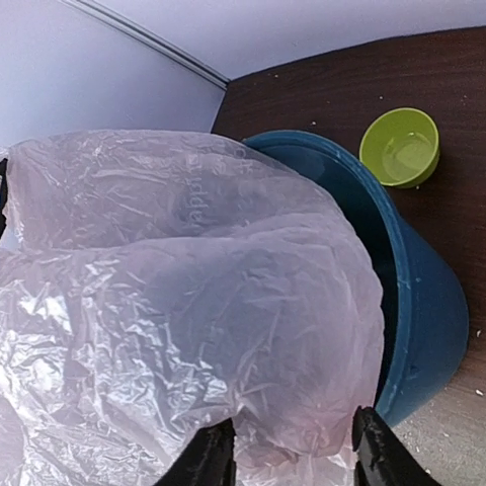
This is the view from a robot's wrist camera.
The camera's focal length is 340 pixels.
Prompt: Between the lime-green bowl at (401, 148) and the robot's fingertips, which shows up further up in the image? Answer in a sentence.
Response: The lime-green bowl at (401, 148) is further up in the image.

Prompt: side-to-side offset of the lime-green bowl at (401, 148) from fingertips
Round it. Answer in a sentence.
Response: It comes to 16 centimetres to the right.

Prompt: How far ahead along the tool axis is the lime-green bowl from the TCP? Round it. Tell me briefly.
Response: Approximately 41 centimetres.

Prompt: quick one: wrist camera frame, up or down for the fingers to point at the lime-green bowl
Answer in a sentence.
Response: It has to go up to point at the lime-green bowl.

